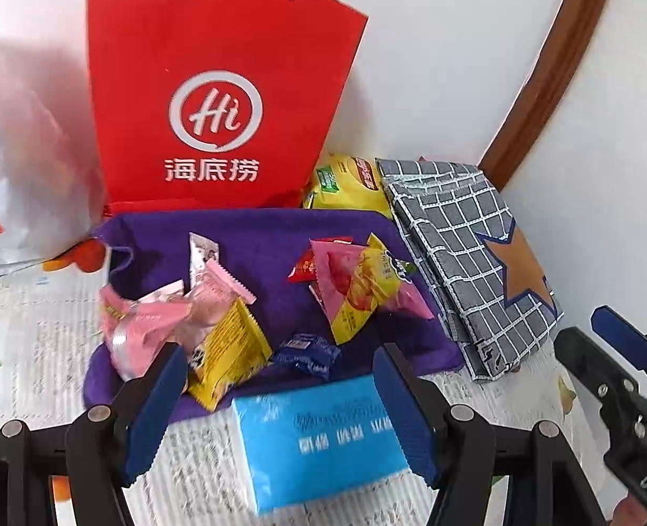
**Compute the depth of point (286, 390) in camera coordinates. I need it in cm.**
24.2 cm, roughly.

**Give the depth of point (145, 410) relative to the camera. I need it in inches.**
Depth: 2.8 in.

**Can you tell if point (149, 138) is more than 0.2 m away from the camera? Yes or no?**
Yes.

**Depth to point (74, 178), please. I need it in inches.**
Roughly 10.0 in from the viewpoint.

